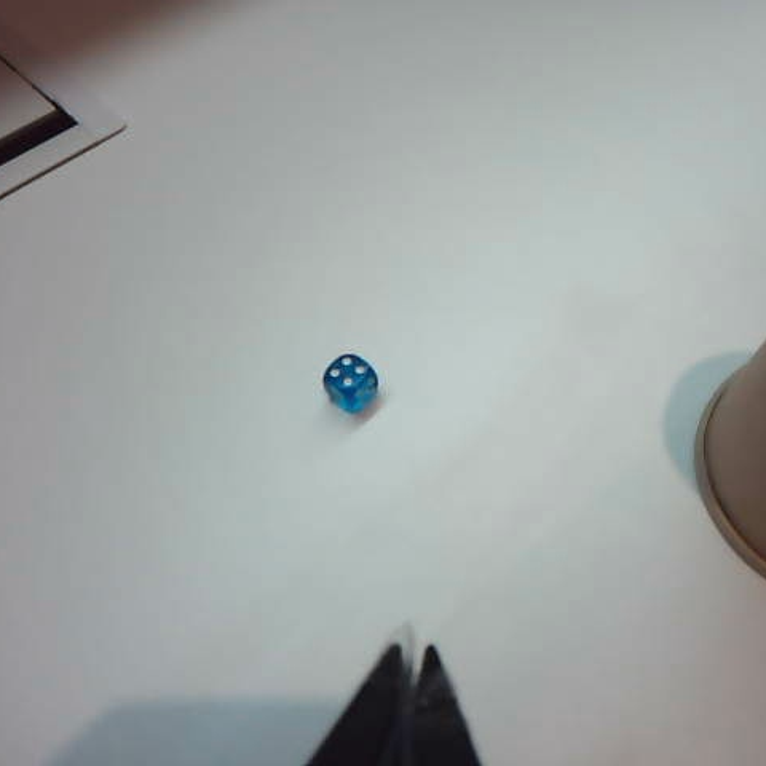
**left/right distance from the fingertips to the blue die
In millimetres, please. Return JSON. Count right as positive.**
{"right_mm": -28}

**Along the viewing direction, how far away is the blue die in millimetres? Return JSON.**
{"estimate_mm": 200}

